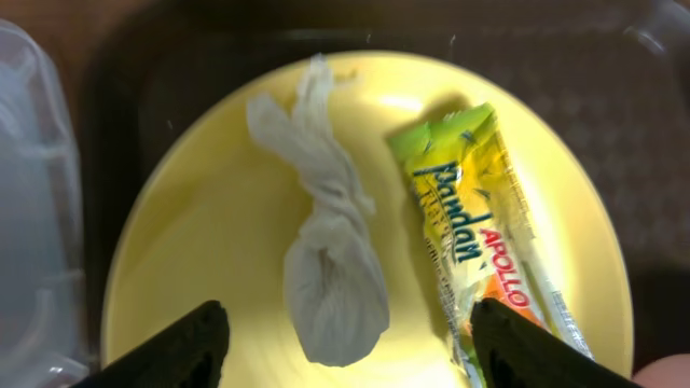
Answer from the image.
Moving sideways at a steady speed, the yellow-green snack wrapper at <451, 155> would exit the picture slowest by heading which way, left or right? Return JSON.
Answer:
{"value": "left"}
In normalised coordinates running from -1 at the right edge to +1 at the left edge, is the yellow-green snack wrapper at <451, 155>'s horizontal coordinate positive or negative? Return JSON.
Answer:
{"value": "negative"}
